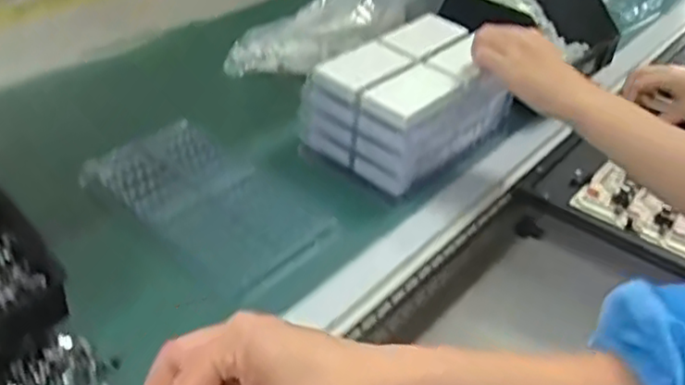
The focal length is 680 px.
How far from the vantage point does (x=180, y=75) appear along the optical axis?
78.1 centimetres

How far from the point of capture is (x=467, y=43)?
2.108ft

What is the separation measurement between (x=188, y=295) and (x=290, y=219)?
4.50 inches

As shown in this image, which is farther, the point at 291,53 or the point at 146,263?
the point at 291,53

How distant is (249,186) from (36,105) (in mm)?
209

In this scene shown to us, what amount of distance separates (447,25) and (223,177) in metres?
0.292

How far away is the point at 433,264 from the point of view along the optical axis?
0.589 metres

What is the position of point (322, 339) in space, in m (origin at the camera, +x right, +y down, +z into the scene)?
(-0.010, 0.073, 0.337)

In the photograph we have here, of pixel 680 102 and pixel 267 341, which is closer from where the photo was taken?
pixel 267 341

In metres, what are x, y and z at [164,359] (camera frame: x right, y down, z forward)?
(-0.093, 0.087, 0.353)

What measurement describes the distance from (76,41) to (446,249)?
1.877 meters

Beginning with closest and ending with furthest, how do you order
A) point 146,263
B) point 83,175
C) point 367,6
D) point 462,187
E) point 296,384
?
point 296,384 → point 146,263 → point 83,175 → point 462,187 → point 367,6

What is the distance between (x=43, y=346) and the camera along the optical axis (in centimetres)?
47.4

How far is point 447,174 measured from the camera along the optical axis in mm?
677

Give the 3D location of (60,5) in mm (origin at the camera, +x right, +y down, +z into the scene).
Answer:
(-903, -600, 2176)

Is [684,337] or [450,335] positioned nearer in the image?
[684,337]

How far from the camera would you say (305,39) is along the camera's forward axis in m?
0.811

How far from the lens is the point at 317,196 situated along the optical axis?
62.1cm

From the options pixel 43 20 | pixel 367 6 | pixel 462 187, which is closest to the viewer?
pixel 462 187

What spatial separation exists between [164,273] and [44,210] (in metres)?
0.122

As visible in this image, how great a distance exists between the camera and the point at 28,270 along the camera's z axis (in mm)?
452

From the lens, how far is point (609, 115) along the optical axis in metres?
0.544

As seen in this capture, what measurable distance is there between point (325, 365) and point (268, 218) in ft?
0.928
